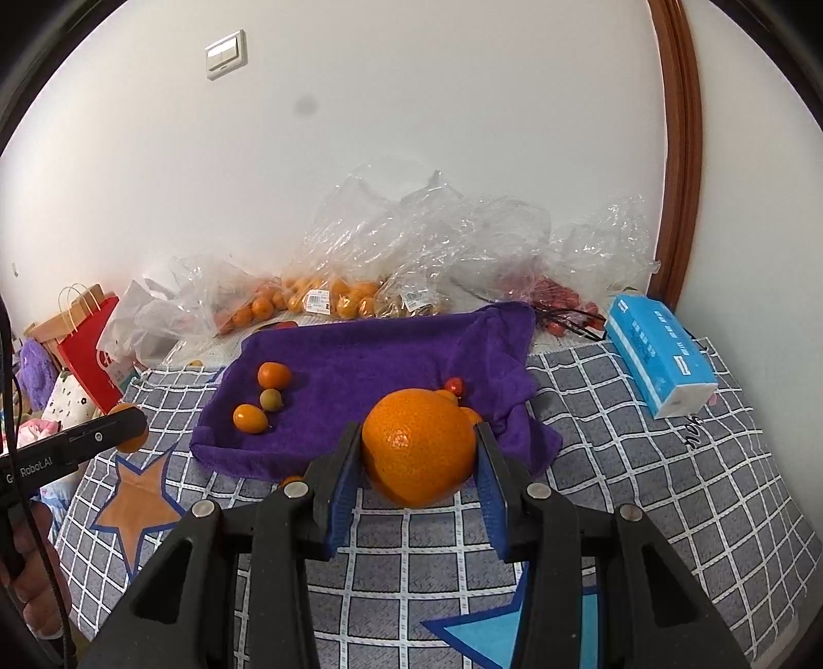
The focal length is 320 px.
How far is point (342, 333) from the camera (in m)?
0.408
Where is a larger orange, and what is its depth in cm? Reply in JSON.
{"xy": [418, 448], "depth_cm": 9.4}
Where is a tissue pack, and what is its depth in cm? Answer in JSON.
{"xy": [661, 355], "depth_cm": 25.8}
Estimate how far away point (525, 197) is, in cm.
46.1
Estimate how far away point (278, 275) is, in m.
0.570
